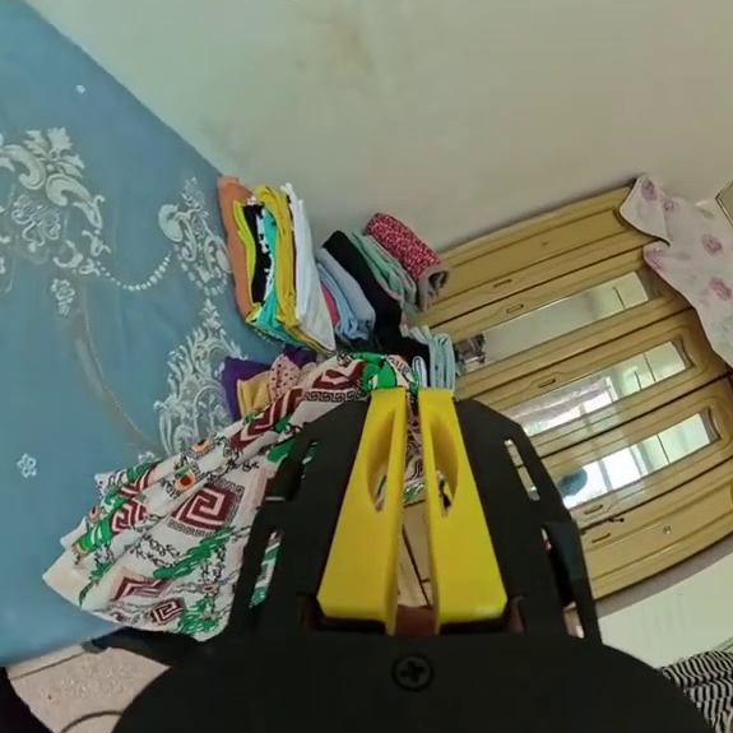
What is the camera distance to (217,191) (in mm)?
935

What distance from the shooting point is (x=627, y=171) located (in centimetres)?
140.8

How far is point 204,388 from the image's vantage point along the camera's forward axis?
2.038 feet

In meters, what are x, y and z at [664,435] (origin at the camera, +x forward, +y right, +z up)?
(1.269, 1.372, -0.290)

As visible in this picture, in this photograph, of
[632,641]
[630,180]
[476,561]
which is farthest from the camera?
[630,180]

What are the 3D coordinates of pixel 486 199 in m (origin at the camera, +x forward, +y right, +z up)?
(1.497, 0.527, 0.776)

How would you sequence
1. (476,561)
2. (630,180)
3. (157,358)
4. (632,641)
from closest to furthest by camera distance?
1. (476,561)
2. (157,358)
3. (632,641)
4. (630,180)

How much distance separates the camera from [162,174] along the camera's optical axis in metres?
0.70

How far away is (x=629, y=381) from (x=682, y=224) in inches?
36.02

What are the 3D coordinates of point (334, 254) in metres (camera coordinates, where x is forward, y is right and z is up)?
(1.324, -0.124, 0.421)

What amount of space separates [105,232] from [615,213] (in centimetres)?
202.4

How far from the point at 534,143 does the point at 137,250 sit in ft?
4.64

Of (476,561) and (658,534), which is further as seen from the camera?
(658,534)

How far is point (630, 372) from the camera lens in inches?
53.89

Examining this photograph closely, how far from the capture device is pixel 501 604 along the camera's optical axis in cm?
5.5

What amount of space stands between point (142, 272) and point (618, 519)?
1.90 m

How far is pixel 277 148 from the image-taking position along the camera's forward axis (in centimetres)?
99.3

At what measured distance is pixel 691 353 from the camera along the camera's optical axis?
126.2 cm

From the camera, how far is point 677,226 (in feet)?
4.33

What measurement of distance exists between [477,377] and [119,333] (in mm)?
1464

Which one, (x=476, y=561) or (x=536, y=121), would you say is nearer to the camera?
(x=476, y=561)

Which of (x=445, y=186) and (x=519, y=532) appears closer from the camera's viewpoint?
(x=519, y=532)

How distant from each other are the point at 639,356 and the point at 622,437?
1.295 ft
